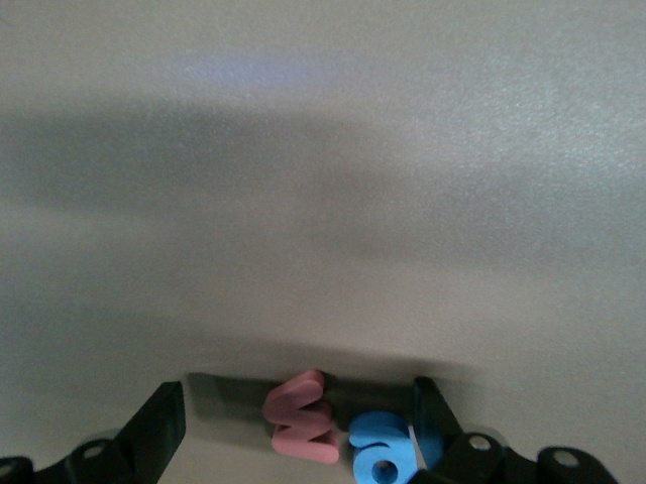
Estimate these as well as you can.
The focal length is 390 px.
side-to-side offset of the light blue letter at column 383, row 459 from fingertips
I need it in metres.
0.032 metres to the right
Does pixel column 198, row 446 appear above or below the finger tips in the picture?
below
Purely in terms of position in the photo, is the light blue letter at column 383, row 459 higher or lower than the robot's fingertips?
lower
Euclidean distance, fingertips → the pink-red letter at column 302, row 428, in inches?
0.8 inches
